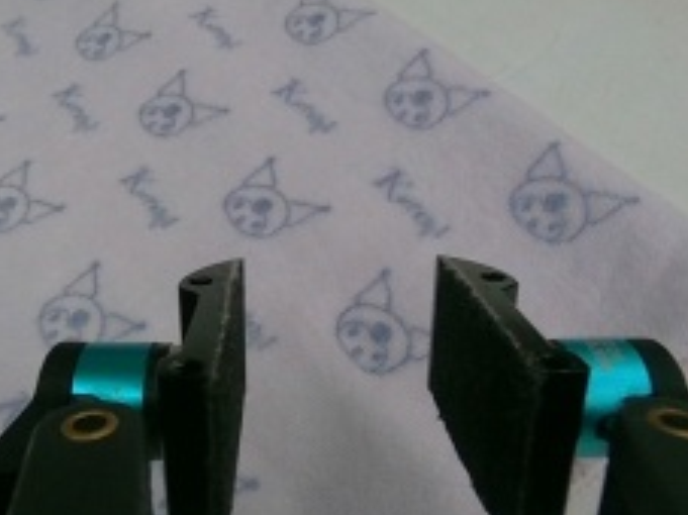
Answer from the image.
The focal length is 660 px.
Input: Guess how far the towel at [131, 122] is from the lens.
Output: 9.1 inches
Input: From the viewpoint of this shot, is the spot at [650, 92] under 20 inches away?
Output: yes
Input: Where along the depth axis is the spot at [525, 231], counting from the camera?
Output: 7.6 inches
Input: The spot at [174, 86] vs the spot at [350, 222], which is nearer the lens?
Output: the spot at [350, 222]
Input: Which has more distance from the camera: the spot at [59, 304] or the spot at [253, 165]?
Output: the spot at [253, 165]
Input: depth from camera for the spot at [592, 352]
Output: 3.3 inches
